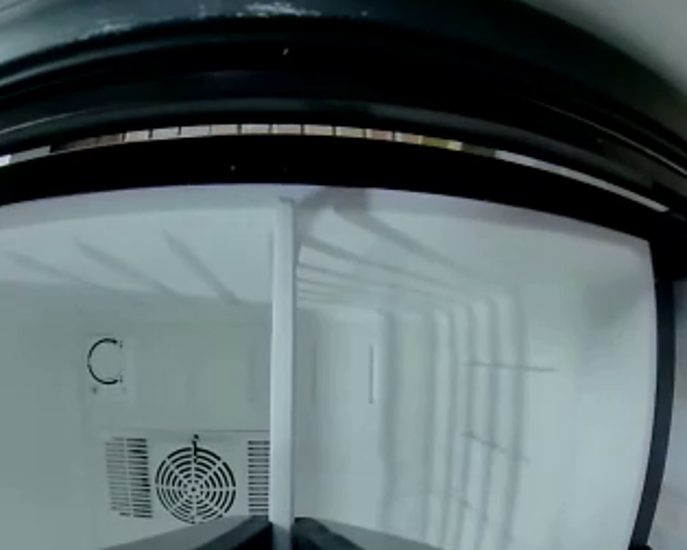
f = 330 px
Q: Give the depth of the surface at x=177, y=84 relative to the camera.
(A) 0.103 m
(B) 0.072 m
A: (B) 0.072 m
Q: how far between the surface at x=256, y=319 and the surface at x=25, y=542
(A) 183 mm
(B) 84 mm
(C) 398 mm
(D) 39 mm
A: (C) 398 mm
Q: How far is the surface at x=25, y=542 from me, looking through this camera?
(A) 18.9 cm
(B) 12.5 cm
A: (A) 18.9 cm
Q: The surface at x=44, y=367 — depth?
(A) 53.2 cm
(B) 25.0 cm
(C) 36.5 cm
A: (B) 25.0 cm
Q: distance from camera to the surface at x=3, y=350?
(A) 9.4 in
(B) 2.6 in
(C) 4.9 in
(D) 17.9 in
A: (A) 9.4 in
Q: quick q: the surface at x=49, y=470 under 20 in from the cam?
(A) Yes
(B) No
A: (A) Yes
